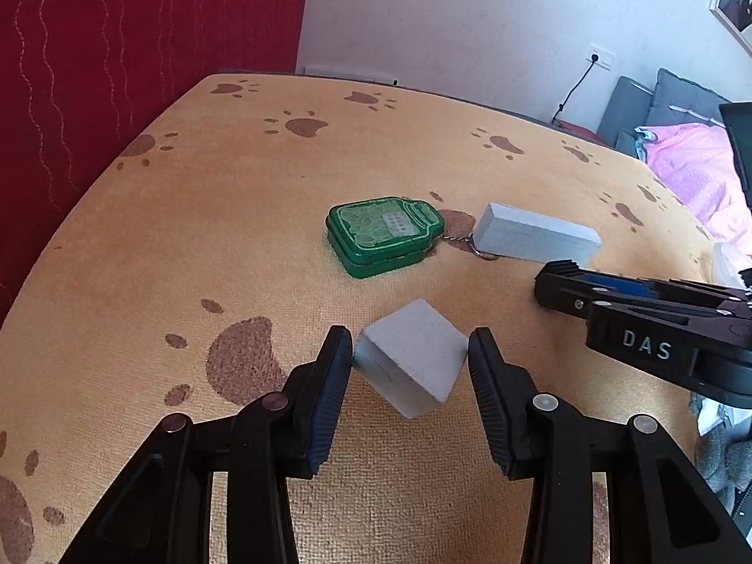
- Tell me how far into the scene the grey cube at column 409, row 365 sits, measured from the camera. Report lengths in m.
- Estimated at 0.107 m.
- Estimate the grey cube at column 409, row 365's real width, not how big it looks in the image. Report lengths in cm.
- Around 3.5 cm across.
